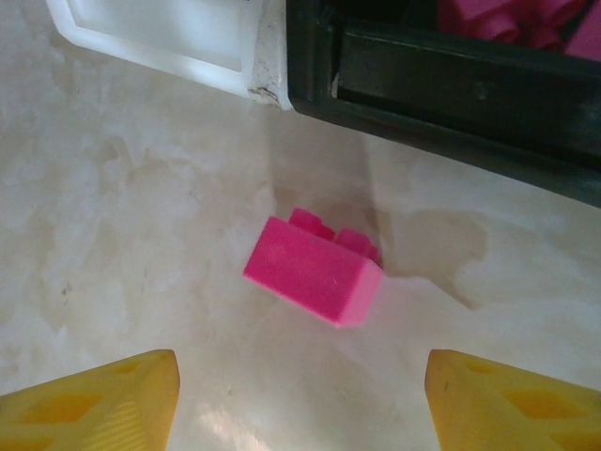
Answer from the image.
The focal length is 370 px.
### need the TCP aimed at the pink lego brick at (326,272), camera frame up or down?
up

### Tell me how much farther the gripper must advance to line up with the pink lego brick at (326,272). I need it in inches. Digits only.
0.5

